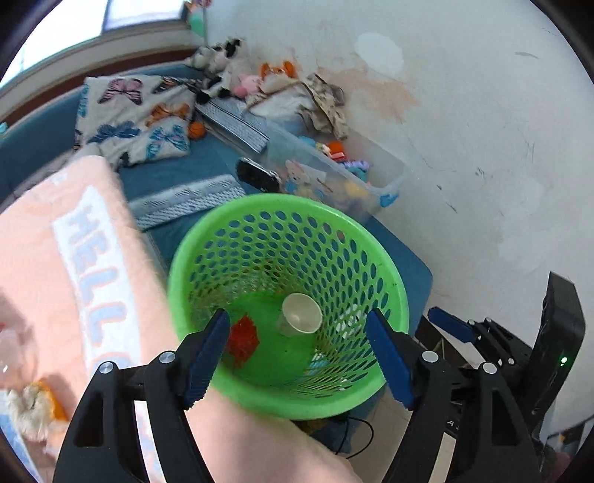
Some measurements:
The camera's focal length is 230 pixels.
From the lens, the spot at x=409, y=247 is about 817 mm away.
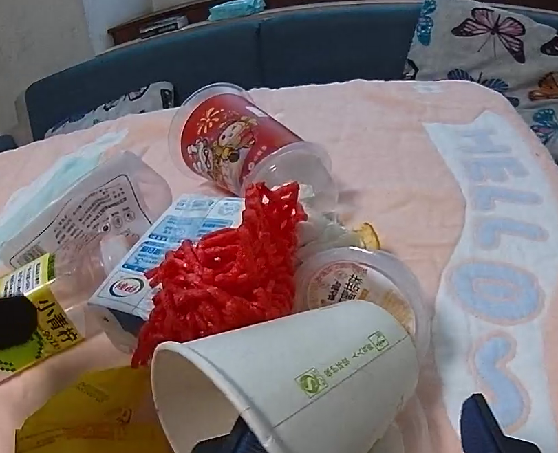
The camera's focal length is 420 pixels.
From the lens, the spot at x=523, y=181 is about 309 mm away.
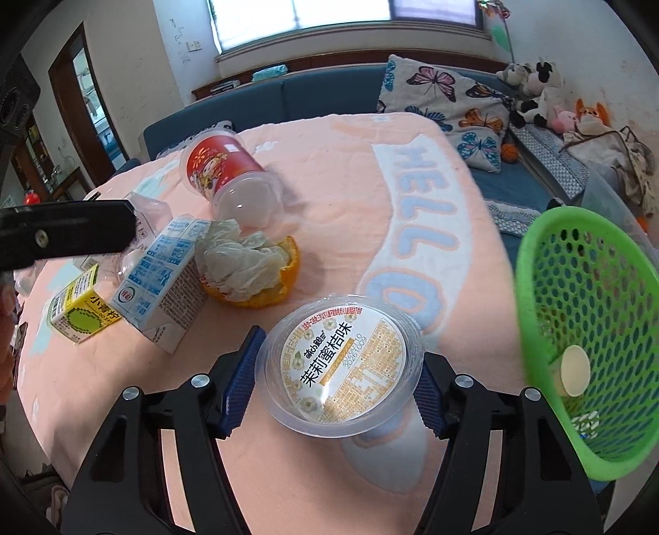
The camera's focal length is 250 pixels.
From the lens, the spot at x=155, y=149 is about 1244 mm away.
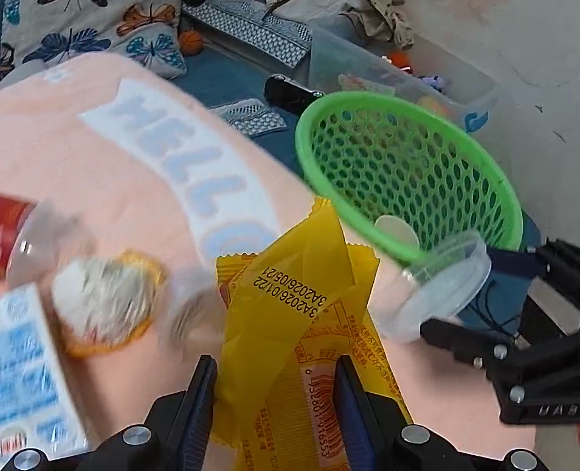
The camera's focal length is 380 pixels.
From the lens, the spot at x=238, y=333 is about 105 mm away.
